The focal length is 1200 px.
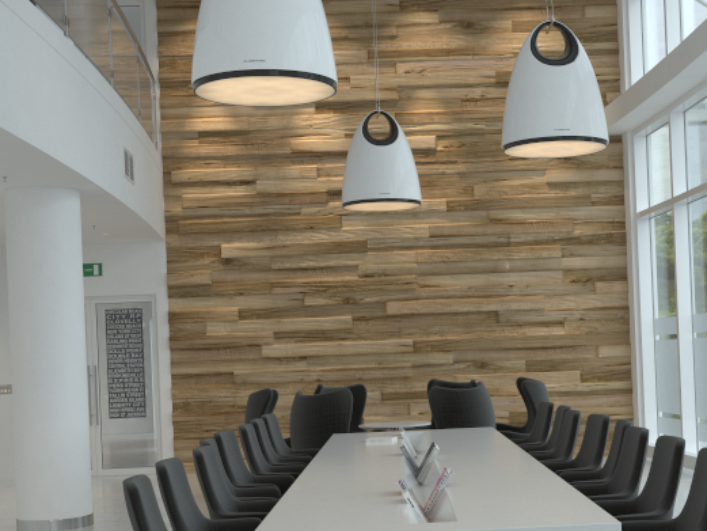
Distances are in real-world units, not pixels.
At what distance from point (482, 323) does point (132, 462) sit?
16.5 ft

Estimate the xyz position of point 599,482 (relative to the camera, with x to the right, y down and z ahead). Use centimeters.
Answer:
(151, 134, 726)

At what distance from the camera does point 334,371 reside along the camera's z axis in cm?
1605

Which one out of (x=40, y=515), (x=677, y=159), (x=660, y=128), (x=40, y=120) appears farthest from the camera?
(x=660, y=128)

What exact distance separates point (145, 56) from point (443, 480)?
11521 millimetres

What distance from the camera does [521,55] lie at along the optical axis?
9.80 m

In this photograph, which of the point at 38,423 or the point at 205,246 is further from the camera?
the point at 205,246

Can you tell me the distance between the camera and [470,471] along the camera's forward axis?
23.2 feet

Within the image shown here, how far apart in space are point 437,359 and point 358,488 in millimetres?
9574

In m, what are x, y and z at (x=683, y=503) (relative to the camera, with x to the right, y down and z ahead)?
(2.99, 2.16, 10.62)

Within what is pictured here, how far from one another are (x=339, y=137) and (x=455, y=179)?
5.36 ft

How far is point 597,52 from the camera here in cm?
1611

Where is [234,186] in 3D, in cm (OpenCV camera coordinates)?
(-157, -103, 1635)

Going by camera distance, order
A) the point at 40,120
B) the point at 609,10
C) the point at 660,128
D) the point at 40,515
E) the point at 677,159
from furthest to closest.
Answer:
the point at 609,10 → the point at 660,128 → the point at 677,159 → the point at 40,515 → the point at 40,120

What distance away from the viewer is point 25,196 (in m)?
11.2

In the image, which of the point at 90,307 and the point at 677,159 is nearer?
the point at 677,159

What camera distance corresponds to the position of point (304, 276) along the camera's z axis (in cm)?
1622

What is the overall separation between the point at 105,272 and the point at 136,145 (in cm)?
325

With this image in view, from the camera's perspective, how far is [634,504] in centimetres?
622

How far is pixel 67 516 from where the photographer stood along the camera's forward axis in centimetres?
1103

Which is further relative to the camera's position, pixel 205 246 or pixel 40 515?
pixel 205 246

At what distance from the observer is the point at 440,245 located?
16.1m

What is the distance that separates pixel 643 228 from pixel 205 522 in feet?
34.7
